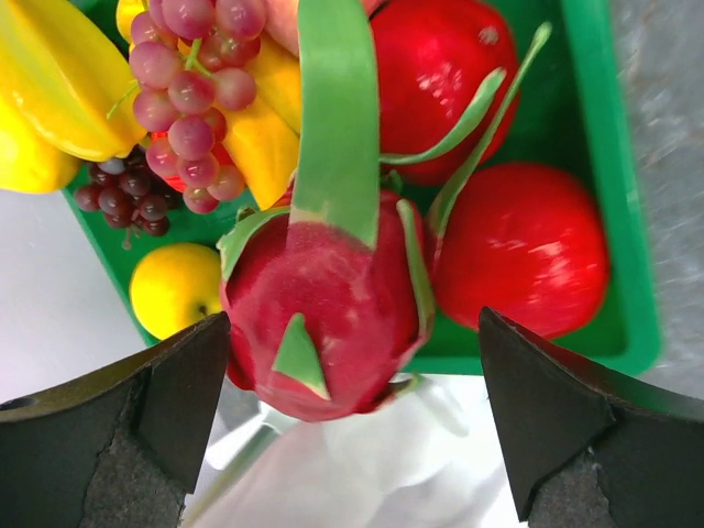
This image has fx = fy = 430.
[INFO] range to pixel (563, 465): 8.7 cm
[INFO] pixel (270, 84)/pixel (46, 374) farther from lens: pixel (46, 374)
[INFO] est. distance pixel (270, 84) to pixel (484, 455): 25.5 cm
